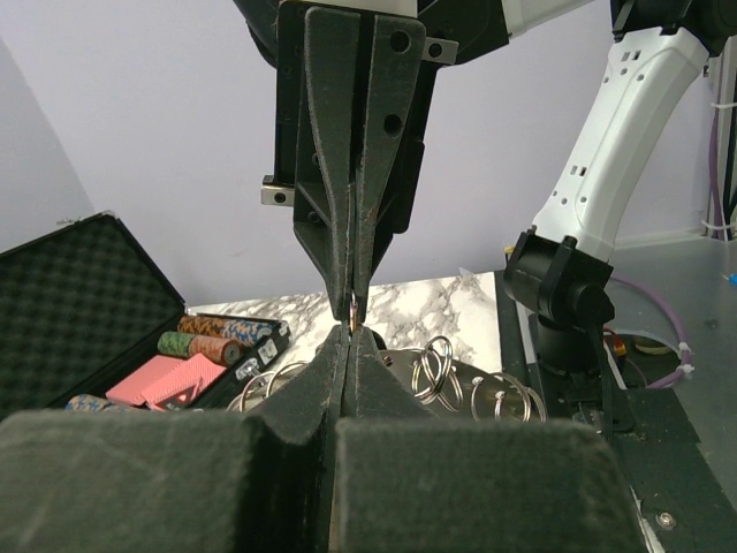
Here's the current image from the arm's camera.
Question: Measure how much further back point (522,297) is relative to point (658,507).
Answer: 10.6 centimetres.

Question: Measure how much further back point (283,326) is relative to point (607,303).
Answer: 23.9 centimetres.

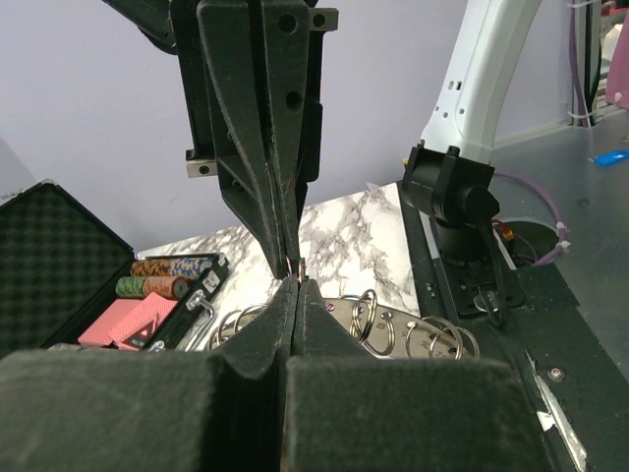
Question: Measure how much further back point (414,118) is relative to point (495,456).
Answer: 65.9 centimetres.

